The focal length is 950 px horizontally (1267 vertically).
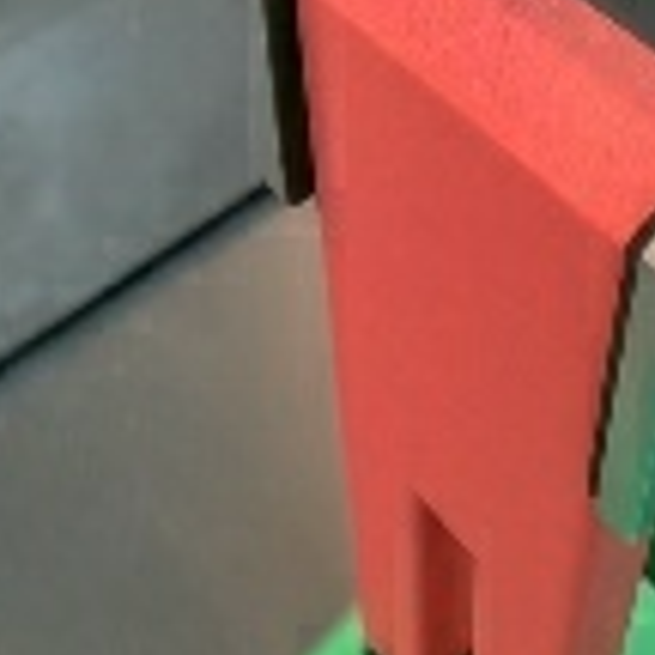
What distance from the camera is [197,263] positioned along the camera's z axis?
0.42 m

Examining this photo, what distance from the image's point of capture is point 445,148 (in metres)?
0.13

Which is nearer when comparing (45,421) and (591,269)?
(591,269)

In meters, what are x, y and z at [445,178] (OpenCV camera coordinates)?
(0.016, -0.015, 0.129)

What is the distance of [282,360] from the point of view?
0.38 metres

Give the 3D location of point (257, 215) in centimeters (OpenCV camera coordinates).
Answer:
(-3.0, -3.6, 43.1)

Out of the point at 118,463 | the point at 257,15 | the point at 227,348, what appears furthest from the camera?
the point at 227,348

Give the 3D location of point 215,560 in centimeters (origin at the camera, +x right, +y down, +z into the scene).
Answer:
(-3.9, 6.2, 33.3)

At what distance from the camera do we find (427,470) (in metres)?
0.17

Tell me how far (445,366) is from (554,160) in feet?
0.14

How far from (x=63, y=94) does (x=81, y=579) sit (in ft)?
0.52

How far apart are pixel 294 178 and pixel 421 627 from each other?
0.302 feet

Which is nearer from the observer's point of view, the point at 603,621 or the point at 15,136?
the point at 603,621

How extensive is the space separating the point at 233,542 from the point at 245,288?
0.10 m

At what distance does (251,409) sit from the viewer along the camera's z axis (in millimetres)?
370

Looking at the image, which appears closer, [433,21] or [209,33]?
[433,21]

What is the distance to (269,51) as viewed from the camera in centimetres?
14.5

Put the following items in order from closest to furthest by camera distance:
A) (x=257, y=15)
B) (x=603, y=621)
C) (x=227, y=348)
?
(x=257, y=15) < (x=603, y=621) < (x=227, y=348)

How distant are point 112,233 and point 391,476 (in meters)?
0.25

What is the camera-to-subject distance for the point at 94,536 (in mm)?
345

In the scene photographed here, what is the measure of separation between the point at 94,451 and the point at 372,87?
0.846ft

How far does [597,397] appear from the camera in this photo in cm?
12.2

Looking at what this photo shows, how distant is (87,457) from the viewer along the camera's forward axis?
36.5cm
